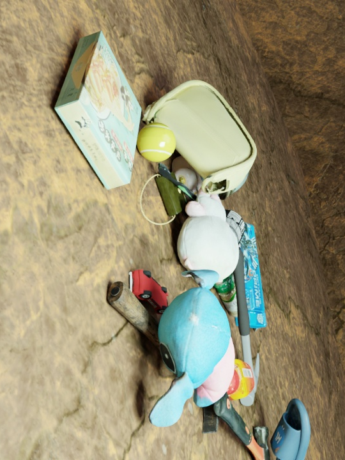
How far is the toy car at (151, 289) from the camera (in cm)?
84.4
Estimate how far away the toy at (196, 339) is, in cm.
80.2
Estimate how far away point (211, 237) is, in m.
1.003
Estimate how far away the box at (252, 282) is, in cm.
136.7
